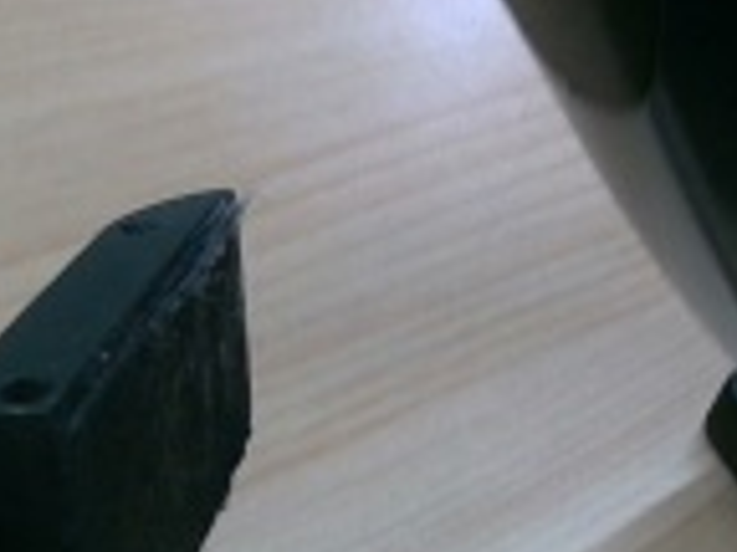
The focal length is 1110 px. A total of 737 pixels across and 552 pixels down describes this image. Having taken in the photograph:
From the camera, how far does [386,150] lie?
27.9 cm

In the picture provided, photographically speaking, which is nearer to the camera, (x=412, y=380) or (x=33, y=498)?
(x=33, y=498)

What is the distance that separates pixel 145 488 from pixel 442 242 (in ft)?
0.592

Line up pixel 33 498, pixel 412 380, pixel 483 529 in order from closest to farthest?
pixel 33 498 < pixel 483 529 < pixel 412 380

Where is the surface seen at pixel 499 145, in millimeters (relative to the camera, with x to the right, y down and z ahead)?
(34, -34, 281)

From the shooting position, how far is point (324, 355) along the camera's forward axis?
0.777 ft

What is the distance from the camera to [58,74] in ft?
0.964

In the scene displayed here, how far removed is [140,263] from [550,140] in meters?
0.206

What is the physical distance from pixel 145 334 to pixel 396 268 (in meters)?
0.174

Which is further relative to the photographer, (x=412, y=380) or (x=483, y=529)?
(x=412, y=380)

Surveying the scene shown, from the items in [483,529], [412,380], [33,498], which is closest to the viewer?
[33,498]

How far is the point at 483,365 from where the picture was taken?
0.236m

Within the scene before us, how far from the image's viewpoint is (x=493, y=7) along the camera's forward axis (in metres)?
0.321

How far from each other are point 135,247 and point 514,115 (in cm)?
20.9

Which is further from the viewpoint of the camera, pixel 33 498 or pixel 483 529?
pixel 483 529

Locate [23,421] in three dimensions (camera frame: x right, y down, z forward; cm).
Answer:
(-2.0, 0.9, 7.0)

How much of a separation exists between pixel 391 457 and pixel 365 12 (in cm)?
14.6

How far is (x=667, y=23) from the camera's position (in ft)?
0.253

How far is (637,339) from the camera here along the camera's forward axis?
0.241m

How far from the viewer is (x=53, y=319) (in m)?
0.081

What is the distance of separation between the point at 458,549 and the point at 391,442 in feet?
0.086

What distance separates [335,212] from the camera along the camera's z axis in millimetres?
264

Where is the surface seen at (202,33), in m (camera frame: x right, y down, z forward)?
(-0.045, -0.067, 0.307)
